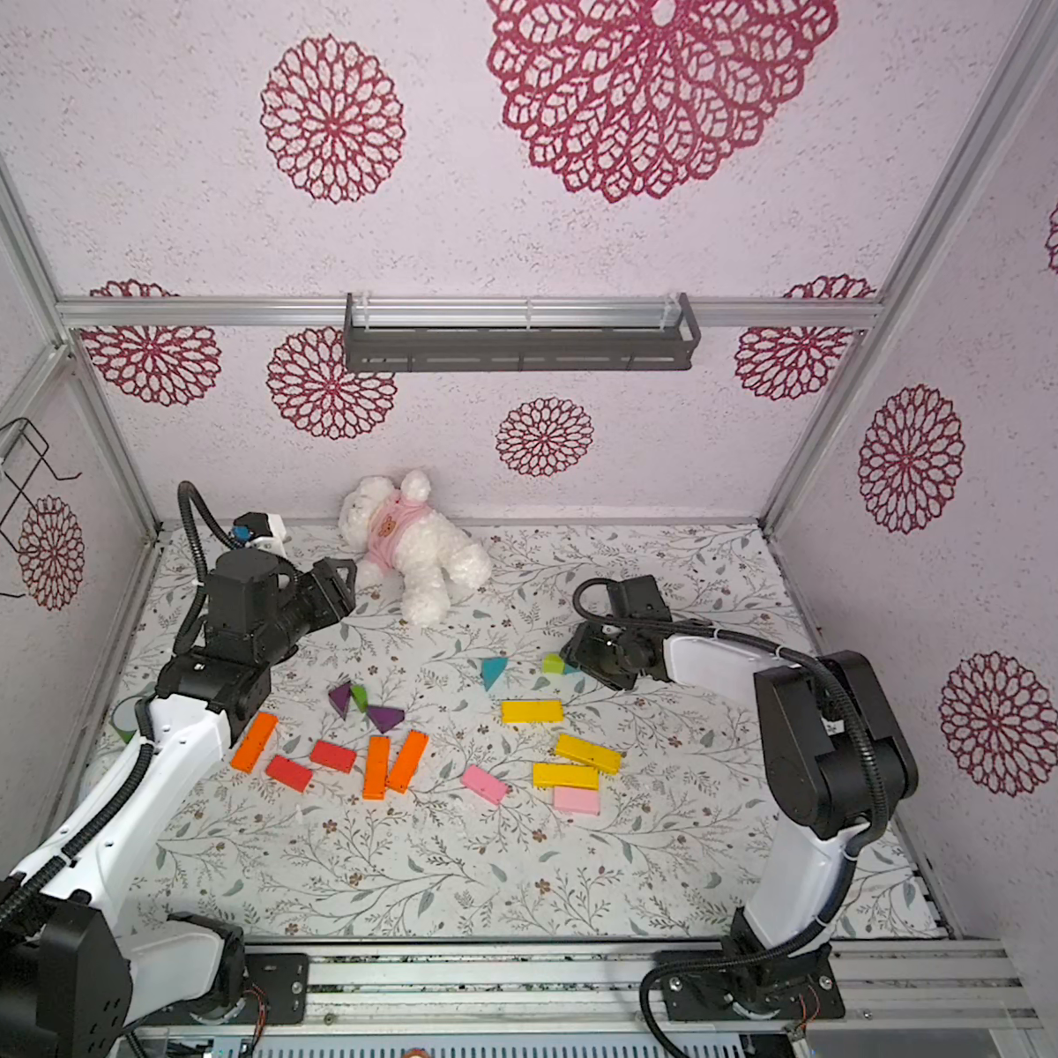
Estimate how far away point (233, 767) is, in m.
0.93
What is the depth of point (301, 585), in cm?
70.7
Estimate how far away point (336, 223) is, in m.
0.87
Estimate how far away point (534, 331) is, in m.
0.95
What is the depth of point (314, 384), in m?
1.06
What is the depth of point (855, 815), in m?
0.53
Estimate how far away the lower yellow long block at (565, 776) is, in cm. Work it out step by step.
Endpoints: (532, 773), (598, 779)
Physical size ≈ 9.3 cm
Size in the image = √((598 − 532)² + (779 − 773)²) = 66 px
Focal length ≈ 660 px
Depth = focal length × physical size / size in the image = 660 × 9.3 / 66 = 93.0 cm
